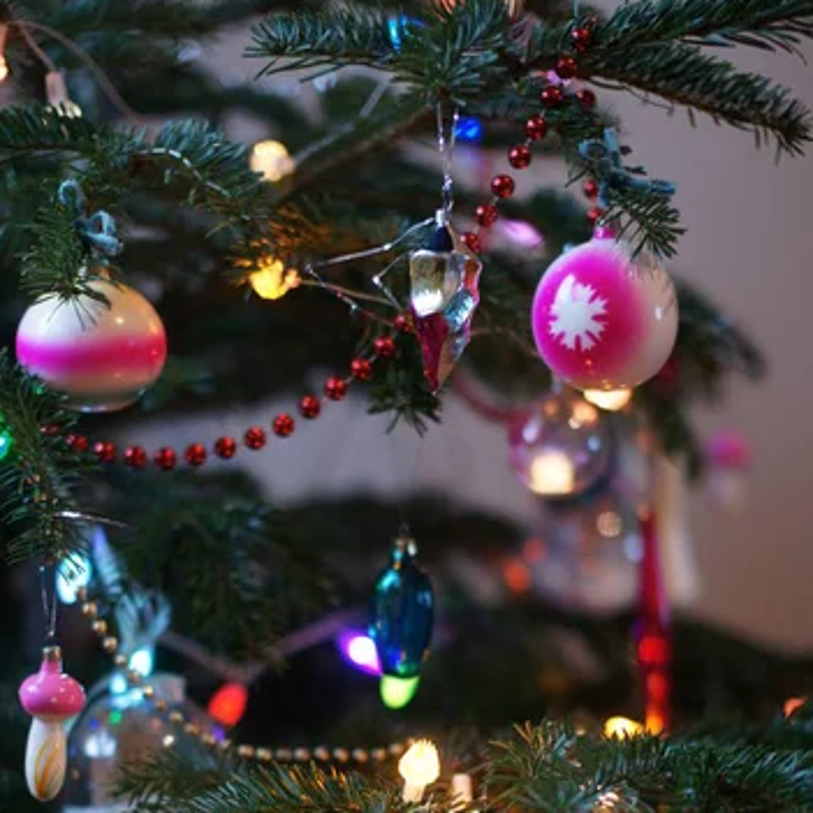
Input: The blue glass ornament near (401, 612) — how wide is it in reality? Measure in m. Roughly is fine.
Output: 0.03 meters
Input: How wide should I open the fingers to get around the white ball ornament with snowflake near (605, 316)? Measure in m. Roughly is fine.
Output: 0.06 meters
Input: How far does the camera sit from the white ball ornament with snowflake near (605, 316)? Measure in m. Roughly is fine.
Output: 0.91 meters
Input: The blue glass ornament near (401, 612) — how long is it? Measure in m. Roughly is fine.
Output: 0.06 meters
